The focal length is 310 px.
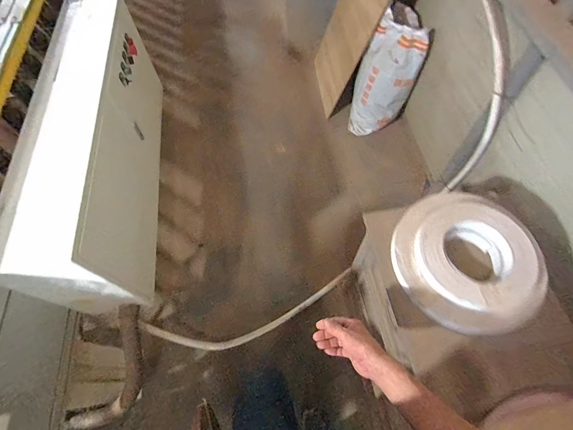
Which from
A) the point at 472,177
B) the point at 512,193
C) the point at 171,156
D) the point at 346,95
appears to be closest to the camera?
the point at 512,193

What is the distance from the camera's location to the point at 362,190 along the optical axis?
1807mm

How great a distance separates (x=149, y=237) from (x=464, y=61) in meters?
1.41

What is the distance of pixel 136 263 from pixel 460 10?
150.8 cm

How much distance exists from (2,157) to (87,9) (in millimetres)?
685

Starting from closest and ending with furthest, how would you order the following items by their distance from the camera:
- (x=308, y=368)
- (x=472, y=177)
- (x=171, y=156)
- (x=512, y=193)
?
(x=512, y=193), (x=472, y=177), (x=308, y=368), (x=171, y=156)

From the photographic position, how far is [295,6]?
2.06 m

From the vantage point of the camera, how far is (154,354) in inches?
51.01

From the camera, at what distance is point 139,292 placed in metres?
0.99

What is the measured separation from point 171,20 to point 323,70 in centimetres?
130.1

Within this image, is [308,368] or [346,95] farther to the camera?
[346,95]

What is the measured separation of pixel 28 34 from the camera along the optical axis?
41.06 inches

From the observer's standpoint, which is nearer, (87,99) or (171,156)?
(87,99)

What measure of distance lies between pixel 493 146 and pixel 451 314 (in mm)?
745

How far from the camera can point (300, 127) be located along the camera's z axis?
6.353 ft

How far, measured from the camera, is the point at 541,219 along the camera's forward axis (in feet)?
3.47

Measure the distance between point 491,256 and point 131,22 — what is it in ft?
5.10

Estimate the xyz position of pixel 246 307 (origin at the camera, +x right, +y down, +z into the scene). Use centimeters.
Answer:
(-20.1, 46.8, 156.0)

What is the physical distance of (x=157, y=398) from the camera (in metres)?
1.27

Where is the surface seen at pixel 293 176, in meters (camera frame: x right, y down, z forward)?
(0.042, -0.231, 1.835)

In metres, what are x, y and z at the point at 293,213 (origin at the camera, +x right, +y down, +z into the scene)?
(0.038, -0.007, 1.796)

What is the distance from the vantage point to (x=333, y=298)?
1485 mm

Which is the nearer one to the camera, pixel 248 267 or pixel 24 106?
pixel 24 106
